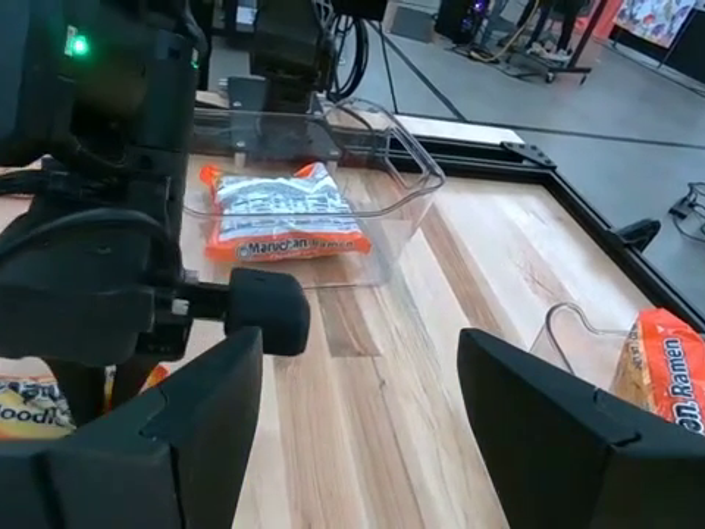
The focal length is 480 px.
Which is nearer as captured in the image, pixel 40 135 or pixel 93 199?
pixel 40 135

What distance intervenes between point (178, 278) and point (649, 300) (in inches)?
20.21

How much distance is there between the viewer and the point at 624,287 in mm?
533

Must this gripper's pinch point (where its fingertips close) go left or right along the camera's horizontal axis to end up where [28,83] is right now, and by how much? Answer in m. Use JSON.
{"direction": "left", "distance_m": 0.083}

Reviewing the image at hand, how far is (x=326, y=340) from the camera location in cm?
37.3

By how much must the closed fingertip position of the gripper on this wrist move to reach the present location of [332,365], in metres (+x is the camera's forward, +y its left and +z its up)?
(0.248, 0.018, -0.056)

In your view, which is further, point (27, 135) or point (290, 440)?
point (290, 440)

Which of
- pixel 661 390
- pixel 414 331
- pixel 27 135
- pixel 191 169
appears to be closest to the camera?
pixel 27 135

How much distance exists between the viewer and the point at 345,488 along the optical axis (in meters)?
0.287

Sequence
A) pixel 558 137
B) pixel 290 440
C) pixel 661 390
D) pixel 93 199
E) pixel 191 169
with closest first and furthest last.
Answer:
pixel 93 199 → pixel 661 390 → pixel 290 440 → pixel 191 169 → pixel 558 137

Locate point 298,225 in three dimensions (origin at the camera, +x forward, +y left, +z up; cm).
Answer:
(36.0, 4.1, 2.9)

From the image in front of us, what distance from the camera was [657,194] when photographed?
342.2 centimetres

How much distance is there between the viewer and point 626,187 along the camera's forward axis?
3.399 metres

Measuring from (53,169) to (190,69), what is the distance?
0.065m

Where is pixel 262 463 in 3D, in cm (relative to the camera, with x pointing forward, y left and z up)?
(28.5, 5.5, -12.0)

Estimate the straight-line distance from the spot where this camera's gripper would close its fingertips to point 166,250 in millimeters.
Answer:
98

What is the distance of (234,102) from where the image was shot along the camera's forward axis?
566 millimetres

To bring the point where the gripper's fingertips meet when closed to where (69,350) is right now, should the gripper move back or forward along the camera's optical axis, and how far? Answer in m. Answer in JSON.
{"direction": "forward", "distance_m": 0.042}

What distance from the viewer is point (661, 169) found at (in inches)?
150.30

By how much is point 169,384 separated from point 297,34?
1.540 feet

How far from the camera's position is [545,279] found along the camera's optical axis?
50.9 centimetres

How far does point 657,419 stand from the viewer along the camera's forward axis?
0.070 metres

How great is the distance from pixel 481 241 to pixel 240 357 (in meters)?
0.483

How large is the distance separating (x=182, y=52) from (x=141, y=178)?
0.166 ft

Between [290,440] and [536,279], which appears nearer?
[290,440]

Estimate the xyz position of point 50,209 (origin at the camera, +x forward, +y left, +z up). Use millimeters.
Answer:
(168, 111, 20)

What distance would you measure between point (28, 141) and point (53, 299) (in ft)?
0.162
